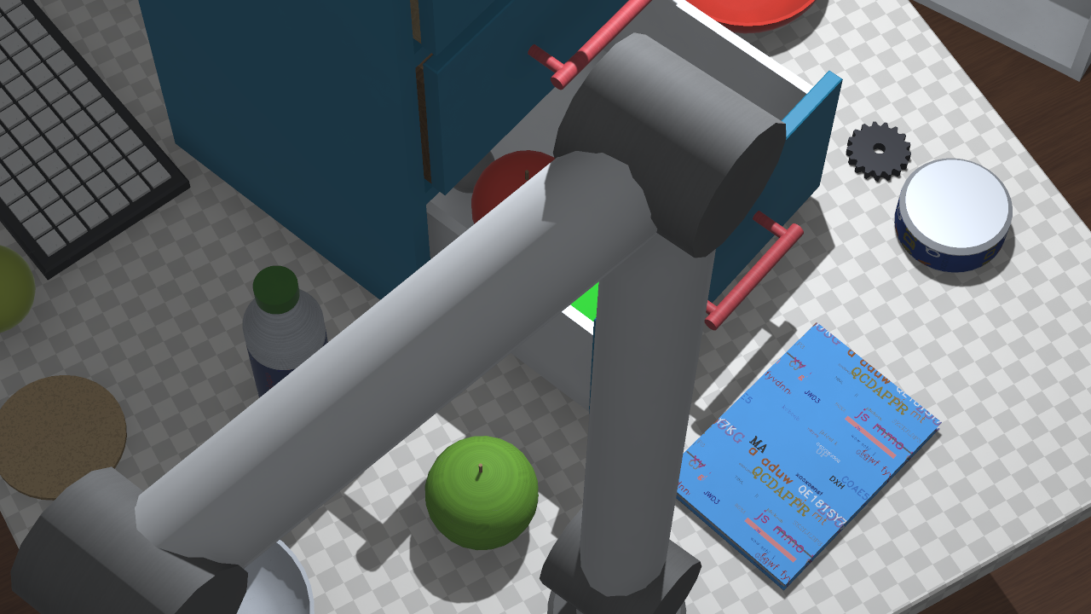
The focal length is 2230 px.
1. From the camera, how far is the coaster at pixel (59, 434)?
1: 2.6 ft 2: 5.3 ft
2
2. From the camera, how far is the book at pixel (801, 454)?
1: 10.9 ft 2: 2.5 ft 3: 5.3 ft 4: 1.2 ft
3
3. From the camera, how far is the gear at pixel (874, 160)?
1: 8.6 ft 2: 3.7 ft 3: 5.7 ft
3
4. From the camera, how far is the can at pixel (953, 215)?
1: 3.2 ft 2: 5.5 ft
2
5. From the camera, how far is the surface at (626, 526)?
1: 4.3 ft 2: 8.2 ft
1
